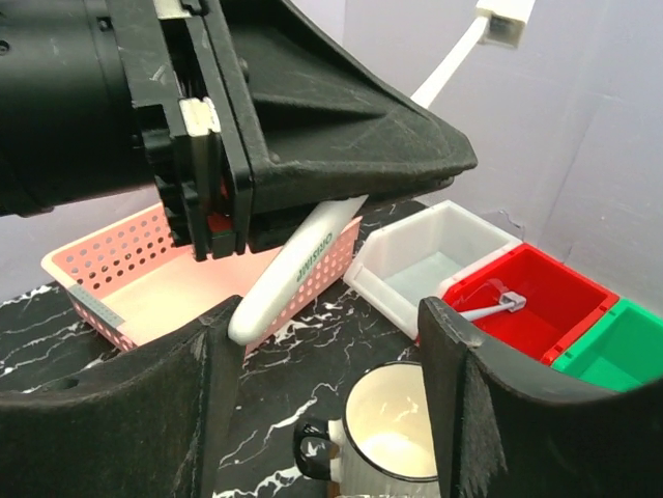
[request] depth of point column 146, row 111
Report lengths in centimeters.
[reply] 9.8 centimeters.
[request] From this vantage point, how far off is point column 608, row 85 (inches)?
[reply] 19.9 inches.
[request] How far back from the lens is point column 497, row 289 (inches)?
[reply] 20.3 inches.
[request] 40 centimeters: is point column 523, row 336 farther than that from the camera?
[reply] Yep.
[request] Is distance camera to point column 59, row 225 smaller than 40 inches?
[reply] Yep.
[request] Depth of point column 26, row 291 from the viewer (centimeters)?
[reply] 55.2 centimeters.
